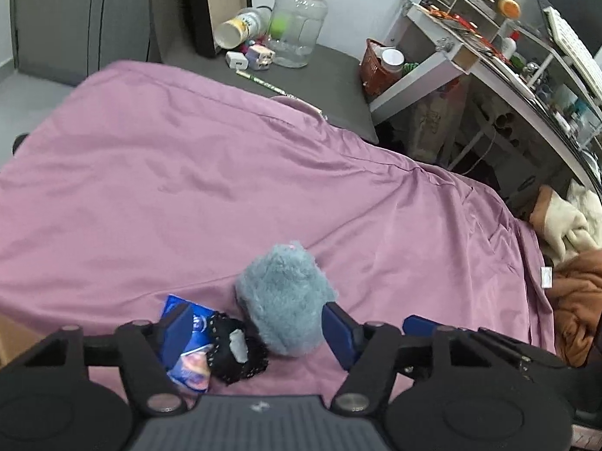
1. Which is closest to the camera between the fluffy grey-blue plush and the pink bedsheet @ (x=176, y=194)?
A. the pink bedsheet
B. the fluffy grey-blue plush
B. the fluffy grey-blue plush
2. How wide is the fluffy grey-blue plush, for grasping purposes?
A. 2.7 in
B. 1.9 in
A. 2.7 in
